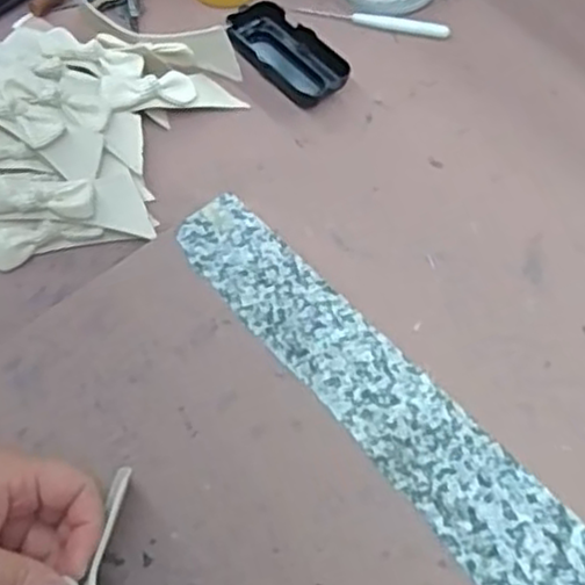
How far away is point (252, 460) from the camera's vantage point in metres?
0.462

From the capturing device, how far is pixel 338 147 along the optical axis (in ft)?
2.000

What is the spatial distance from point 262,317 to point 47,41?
27.2 centimetres

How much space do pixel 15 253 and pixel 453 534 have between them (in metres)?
0.308

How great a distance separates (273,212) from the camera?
1.883 ft

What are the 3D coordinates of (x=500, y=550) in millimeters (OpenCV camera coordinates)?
(102, 128, 464)

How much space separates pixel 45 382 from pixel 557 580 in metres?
0.286

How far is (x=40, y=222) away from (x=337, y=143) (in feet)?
0.768

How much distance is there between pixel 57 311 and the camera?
1.599 ft

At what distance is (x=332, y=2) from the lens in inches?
27.15

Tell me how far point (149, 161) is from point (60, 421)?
212 mm

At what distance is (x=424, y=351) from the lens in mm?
545

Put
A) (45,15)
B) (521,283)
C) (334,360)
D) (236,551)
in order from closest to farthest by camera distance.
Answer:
(236,551) → (334,360) → (521,283) → (45,15)

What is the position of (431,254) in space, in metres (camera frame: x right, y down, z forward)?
(0.092, -0.029, 0.574)

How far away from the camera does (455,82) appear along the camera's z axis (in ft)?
2.161

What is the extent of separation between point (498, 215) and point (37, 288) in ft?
1.074

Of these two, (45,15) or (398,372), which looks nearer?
(398,372)

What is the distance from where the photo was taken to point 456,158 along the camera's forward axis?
0.618 metres

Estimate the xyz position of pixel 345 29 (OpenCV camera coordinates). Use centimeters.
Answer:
(4.6, -22.5, 67.2)

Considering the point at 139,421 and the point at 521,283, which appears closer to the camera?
the point at 139,421

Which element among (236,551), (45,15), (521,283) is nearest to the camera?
(236,551)

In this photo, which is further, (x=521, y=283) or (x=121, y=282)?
(x=521, y=283)

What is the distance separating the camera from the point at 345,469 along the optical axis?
1.541 ft
